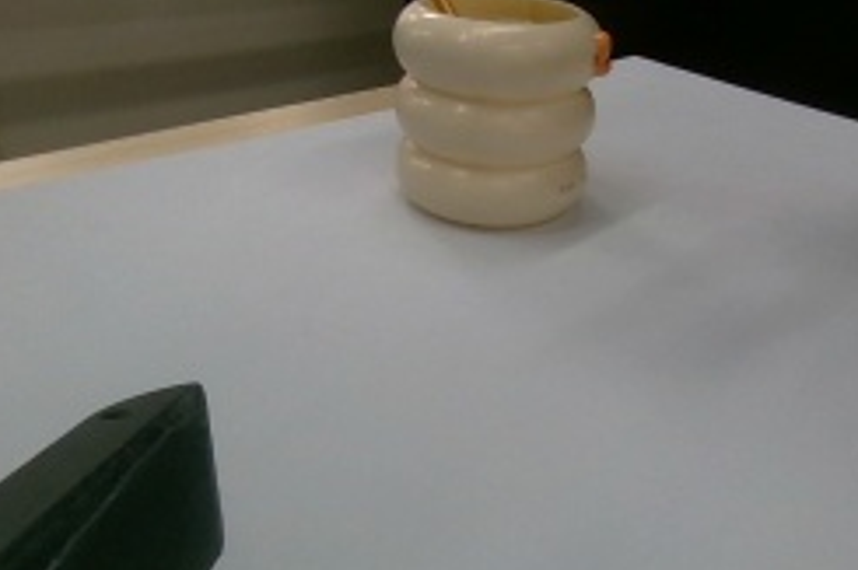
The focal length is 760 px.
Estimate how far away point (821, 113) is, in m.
0.598
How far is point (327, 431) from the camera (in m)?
0.256
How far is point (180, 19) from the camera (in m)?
1.476
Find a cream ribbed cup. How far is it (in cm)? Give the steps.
Location: (495, 106)
Edge pixels: (399, 96), (593, 122)
Apparent size = sqrt((593 - 399)^2 + (122 - 96)^2) = 196 px
Actual size: about 9.6 cm
Depth = focal length * actual size / apparent size = 760 * 9.6 / 196 = 37.2 cm
